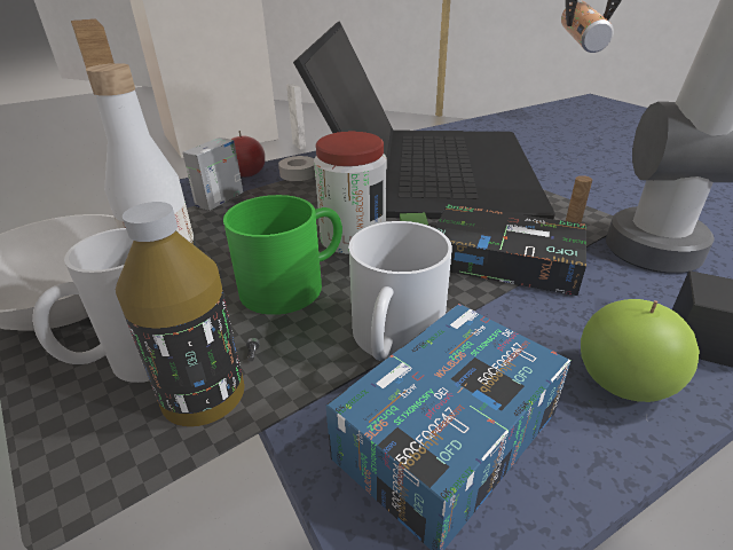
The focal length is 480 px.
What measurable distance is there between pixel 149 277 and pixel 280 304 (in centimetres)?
18.1

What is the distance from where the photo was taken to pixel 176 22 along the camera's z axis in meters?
2.47

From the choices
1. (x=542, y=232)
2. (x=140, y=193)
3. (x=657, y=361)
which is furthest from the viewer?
(x=542, y=232)

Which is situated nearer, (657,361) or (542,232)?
(657,361)

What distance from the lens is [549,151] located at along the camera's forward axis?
851 millimetres

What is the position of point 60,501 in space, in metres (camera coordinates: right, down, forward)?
(-0.205, 0.151, 0.319)

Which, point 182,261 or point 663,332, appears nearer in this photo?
point 182,261

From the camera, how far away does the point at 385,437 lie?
290mm

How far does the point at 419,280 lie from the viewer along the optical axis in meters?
0.38

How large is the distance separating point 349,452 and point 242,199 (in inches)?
18.92

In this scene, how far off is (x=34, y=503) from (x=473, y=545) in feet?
0.94

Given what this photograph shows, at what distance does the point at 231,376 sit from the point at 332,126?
342 mm

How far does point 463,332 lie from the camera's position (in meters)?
0.37

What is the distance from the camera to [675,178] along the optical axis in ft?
1.62

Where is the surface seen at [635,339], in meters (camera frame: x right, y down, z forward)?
(0.195, 0.047, 0.347)

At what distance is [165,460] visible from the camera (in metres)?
0.34

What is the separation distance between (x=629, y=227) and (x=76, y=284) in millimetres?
556

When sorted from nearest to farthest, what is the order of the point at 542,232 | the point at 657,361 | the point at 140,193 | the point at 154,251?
1. the point at 154,251
2. the point at 657,361
3. the point at 140,193
4. the point at 542,232

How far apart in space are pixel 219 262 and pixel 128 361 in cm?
19.0

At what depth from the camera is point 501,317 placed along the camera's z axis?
473mm

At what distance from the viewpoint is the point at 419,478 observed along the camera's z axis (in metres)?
0.27

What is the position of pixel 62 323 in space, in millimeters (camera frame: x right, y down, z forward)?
(-281, 45, 442)
